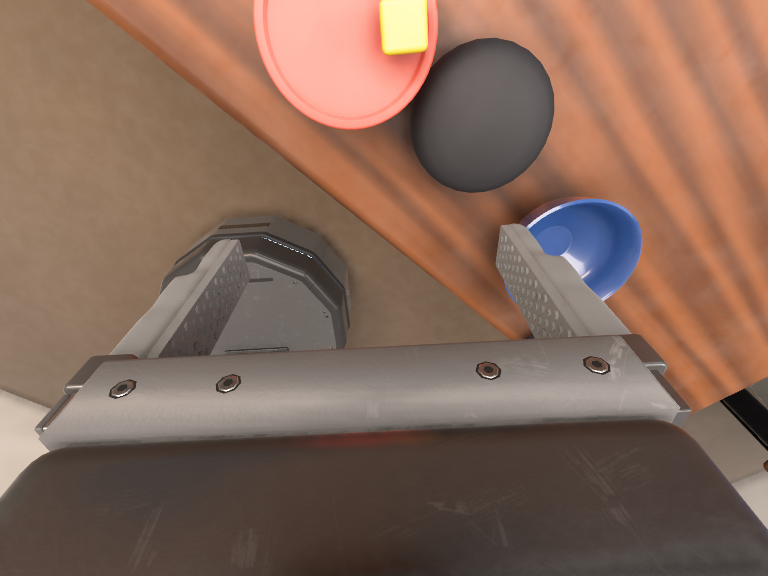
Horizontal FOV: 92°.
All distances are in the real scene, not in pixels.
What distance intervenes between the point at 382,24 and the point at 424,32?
0.065ft

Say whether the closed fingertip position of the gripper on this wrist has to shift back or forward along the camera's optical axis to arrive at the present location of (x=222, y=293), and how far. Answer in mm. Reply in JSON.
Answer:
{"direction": "back", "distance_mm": 25}

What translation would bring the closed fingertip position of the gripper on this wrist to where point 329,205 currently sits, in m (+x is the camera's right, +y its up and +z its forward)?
(-0.155, 0.228, 0.927)

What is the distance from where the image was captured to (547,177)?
1.013ft

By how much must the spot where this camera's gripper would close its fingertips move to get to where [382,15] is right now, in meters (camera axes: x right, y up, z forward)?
(0.005, 0.108, 0.005)

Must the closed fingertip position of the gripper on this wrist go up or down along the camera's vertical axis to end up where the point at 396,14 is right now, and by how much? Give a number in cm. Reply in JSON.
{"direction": "up", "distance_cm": 10.8}

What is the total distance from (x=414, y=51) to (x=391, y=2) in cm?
2.2

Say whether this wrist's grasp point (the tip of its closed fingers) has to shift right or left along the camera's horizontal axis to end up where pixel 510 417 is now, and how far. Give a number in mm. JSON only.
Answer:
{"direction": "right", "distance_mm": 27}

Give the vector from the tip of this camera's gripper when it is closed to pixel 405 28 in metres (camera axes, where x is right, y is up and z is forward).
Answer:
(0.016, 0.104, 0.008)

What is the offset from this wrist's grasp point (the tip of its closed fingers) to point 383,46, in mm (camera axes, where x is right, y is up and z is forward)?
(5, 99, 12)

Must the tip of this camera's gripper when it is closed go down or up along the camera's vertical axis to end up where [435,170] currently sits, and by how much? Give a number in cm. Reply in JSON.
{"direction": "up", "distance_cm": 6.8}

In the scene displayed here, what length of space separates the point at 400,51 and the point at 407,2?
0.061 ft

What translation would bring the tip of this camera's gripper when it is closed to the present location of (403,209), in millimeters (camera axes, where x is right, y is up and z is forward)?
(23, 53, 159)

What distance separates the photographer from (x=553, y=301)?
0.362ft

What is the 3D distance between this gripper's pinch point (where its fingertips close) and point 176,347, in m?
0.09

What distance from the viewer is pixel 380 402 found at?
6.6cm

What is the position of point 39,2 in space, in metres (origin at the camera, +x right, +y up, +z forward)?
(-0.764, 0.633, 0.819)

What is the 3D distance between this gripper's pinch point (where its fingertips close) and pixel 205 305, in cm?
7.0

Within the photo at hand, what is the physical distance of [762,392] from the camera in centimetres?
101.6

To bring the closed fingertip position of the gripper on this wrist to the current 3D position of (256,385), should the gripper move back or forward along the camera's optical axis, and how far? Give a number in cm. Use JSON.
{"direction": "back", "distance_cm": 9.2}
